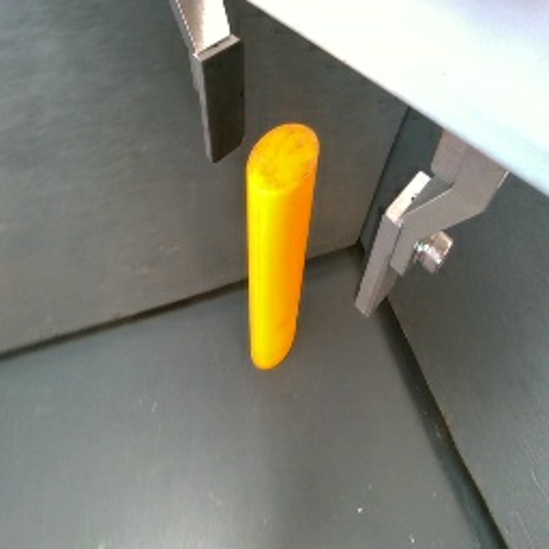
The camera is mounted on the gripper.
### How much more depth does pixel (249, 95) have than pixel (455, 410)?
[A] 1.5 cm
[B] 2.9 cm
B

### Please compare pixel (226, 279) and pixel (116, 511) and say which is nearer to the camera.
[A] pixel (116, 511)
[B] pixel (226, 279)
A

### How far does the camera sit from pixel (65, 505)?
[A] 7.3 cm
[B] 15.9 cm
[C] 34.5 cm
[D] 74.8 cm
B

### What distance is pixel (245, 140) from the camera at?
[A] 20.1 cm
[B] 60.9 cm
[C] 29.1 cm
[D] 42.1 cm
A

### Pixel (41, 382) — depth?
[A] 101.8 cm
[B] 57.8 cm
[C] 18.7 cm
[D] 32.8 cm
C

